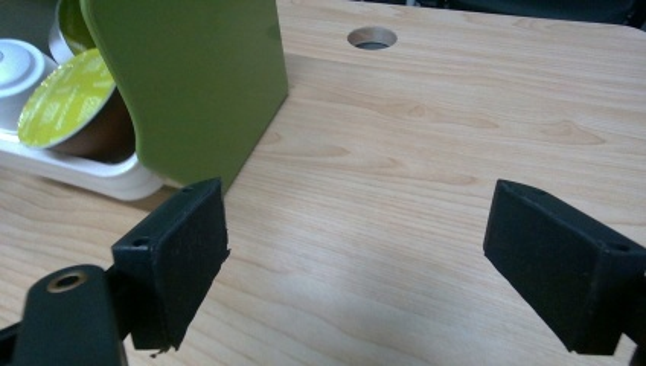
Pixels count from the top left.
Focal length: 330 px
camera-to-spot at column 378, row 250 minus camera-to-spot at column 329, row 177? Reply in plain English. Something like -0.036 m.
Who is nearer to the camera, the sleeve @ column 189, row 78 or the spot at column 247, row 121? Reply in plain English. Closer: the sleeve @ column 189, row 78
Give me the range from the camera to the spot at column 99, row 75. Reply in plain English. Approximately 0.141 m.
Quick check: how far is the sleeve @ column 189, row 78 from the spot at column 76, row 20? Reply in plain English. Around 0.071 m.
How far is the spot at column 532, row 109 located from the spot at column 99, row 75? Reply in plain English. It's about 0.276 m.
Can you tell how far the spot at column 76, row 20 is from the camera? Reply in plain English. It's roughly 0.166 m from the lens.
